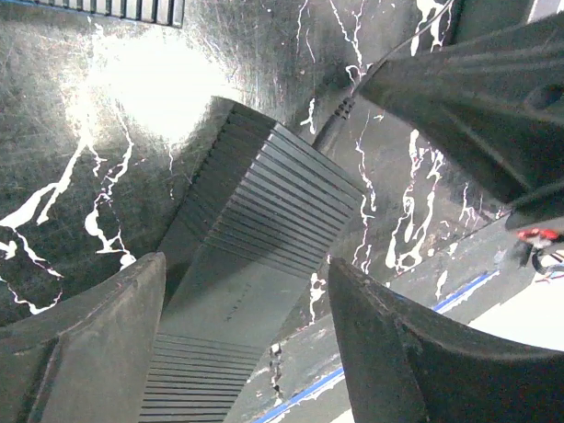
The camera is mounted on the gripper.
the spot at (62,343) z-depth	2.6 inches
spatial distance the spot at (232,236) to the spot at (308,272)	1.9 inches
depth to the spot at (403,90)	6.2 inches
